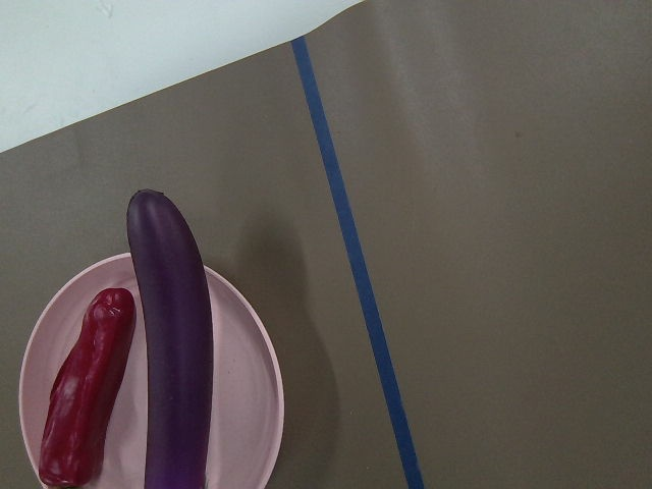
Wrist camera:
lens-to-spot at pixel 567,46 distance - 30 cm
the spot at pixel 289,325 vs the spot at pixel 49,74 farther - the spot at pixel 49,74
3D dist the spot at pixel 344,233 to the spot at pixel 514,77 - 15 cm
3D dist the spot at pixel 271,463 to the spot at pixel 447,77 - 27 cm
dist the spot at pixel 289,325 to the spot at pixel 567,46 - 26 cm
